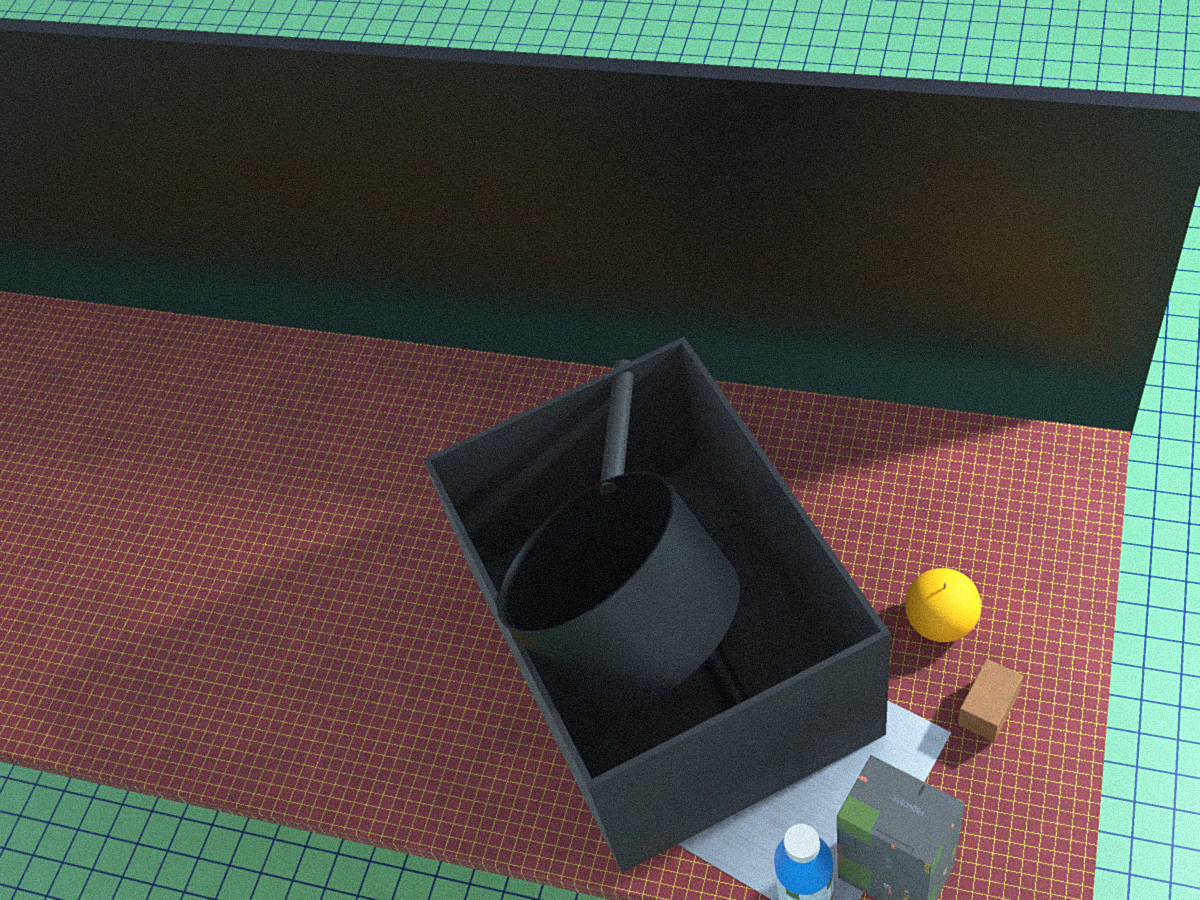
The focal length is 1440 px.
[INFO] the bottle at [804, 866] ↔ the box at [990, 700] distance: 1.0 ft
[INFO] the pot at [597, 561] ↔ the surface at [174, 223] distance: 2.6 ft
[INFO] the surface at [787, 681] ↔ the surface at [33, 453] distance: 3.5 ft
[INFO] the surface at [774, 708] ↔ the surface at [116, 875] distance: 4.7 ft
